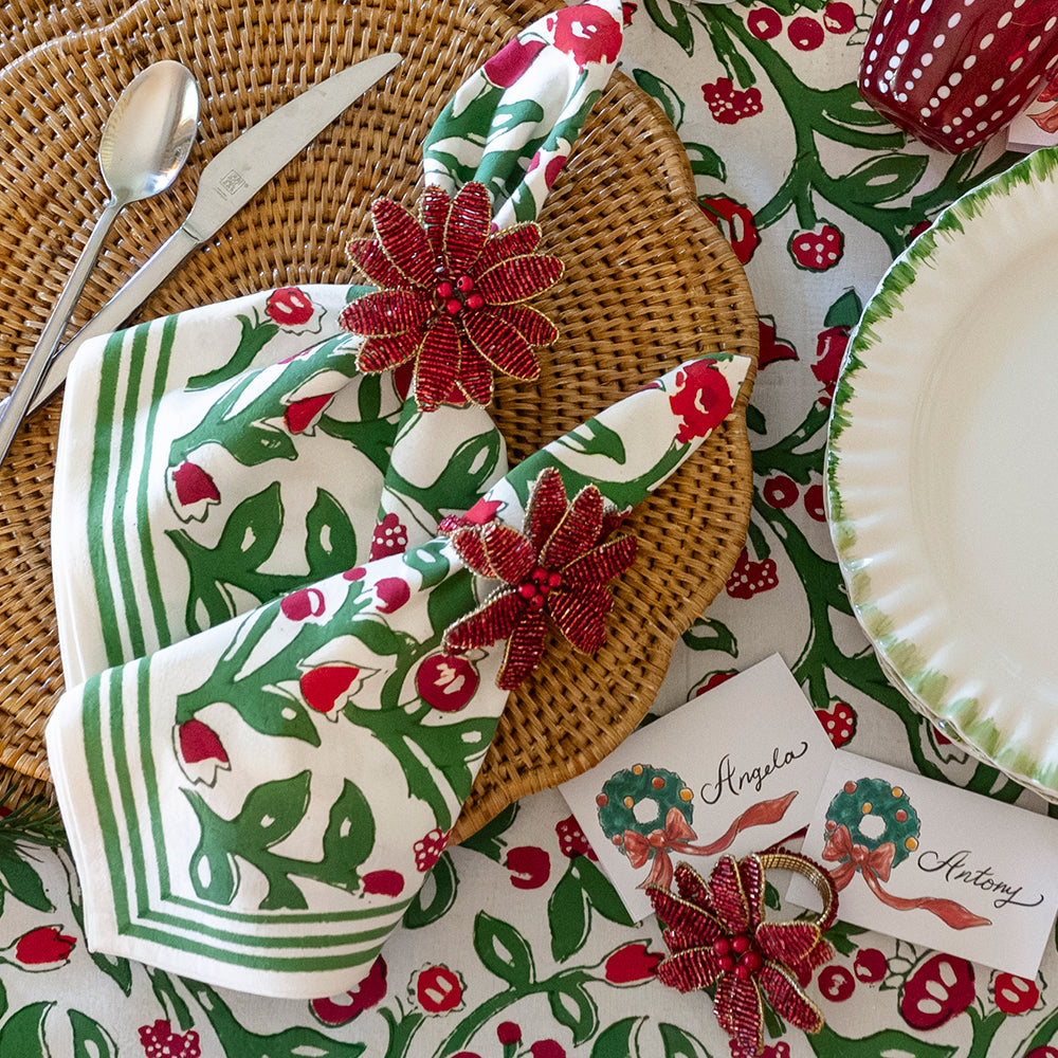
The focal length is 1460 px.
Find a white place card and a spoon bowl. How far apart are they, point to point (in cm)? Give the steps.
White place card: at (704, 782), depth ≈ 54.7 cm
Spoon bowl: at (149, 131), depth ≈ 53.5 cm
Gap across the image ≈ 31.6 cm
Depth gap = 54.7 - 53.5 = 1.2 cm
Straight-line distance = √(gap across the image² + depth gap²) = √(31.6² + 1.2²) = 31.6 cm
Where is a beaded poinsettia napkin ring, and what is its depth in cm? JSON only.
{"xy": [451, 295], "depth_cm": 49.0}
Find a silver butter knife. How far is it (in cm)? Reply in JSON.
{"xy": [225, 198], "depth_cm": 53.8}
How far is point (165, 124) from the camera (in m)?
0.537
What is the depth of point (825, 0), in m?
0.581
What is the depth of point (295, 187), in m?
0.543
